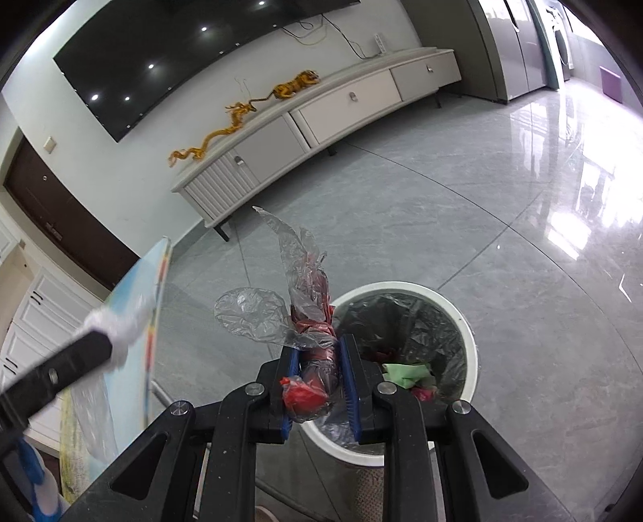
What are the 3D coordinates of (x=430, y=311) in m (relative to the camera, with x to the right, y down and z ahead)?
(0.150, 0.042, 0.302)

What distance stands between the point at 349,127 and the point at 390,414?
1.288 m

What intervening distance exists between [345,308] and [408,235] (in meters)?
0.463

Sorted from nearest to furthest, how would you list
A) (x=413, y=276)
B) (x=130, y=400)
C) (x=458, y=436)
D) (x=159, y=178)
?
(x=458, y=436) → (x=130, y=400) → (x=413, y=276) → (x=159, y=178)

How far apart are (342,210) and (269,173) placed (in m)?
0.428

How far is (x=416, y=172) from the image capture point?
0.860 meters

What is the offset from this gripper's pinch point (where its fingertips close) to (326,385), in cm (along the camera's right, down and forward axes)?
(0.2, 0.4, -3.9)

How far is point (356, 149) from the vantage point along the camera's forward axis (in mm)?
1164

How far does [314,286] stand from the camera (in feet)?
0.411

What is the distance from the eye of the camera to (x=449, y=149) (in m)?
0.856

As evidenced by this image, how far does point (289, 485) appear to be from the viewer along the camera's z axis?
1.447ft

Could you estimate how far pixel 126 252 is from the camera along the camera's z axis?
1.776 meters

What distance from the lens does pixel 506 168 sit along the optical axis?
0.660 m

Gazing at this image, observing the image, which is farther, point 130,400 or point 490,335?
point 490,335

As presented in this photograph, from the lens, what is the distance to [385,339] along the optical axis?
0.369 m

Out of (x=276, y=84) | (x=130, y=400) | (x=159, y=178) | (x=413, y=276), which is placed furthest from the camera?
(x=159, y=178)

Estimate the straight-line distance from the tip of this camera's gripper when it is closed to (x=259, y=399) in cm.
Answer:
6.0

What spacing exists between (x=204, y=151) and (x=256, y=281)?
708 millimetres

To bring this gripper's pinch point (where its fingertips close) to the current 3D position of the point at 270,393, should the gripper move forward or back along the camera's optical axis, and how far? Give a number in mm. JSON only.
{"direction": "back", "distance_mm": 51}

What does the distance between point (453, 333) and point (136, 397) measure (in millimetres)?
348

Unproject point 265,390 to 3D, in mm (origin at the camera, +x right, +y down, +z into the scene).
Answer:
(-18, 38, 77)

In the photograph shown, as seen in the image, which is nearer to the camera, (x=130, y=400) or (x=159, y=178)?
(x=130, y=400)

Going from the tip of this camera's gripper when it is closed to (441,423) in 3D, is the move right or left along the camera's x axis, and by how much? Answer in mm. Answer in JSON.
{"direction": "right", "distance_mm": 39}

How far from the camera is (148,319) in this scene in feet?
0.704

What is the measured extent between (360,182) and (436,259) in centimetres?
52.1

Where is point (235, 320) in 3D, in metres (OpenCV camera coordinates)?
(-0.039, 0.019, 0.114)

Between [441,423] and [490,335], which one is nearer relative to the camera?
[441,423]
